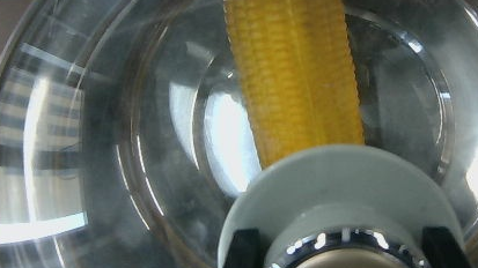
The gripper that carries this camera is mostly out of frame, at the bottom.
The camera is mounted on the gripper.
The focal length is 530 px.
Query: The corn at column 292, row 53 right of the gripper?
Result: no
Query: how much further does the gripper need to advance to be level with the corn at column 292, row 53
[millimetres] Answer in a sentence.
Result: The approach depth from the fingertips to the corn at column 292, row 53 is about 62 millimeters.
Query: What is the vertical displacement of the corn at column 292, row 53 from the gripper axis in the gripper's own frame (millimetres)? Answer in a sentence.
Result: On the wrist cam picture, the corn at column 292, row 53 is away from where the fingers aim, vertically, by 56 millimeters up.
